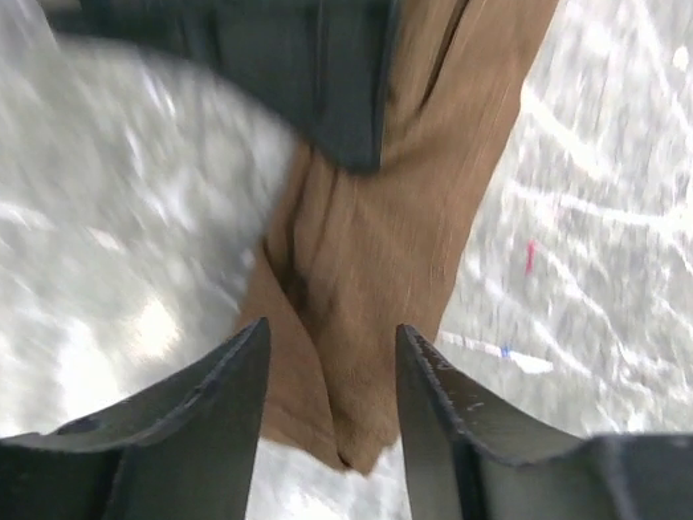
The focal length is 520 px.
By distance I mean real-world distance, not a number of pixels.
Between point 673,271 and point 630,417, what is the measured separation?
0.08 metres

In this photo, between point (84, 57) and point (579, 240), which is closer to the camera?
point (84, 57)

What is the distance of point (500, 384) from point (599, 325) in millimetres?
60

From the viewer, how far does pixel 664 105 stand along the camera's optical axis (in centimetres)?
26.5

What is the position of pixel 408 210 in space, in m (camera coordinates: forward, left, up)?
(0.219, -0.026, 0.021)

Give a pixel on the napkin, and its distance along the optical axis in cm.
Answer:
[387,206], 21.8 cm

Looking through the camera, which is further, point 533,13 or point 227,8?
point 533,13

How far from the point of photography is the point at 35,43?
0.20 metres

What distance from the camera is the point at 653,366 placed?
258mm

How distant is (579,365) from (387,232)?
4.67 inches

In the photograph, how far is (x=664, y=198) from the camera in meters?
0.26

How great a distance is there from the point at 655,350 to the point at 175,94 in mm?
257

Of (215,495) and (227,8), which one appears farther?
(227,8)

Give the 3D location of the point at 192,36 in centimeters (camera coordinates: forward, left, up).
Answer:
(15.5, 4.6, 6.6)

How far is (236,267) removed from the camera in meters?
0.22

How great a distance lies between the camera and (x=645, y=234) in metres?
0.26

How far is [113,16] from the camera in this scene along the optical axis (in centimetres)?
14.3

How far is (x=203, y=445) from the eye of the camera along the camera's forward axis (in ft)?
0.28
